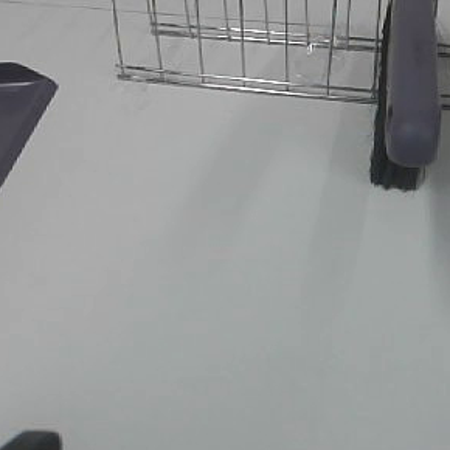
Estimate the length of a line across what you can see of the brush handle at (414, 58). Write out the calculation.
Real span ≈ 2.7 cm
Endpoints: (388, 58), (436, 58)
Span in the image = 436 − 388 = 48 px
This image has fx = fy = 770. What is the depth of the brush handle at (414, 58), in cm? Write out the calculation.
Depth = focal length × real span ÷ span in the image = 770 × 2.7 ÷ 48 = 43.3 cm
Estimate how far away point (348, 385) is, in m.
0.44
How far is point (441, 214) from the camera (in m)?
0.54
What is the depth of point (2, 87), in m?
0.66
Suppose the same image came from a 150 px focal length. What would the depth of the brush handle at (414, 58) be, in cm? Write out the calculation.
Depth = focal length × real span ÷ span in the image = 150 × 2.7 ÷ 48 = 8.4 cm
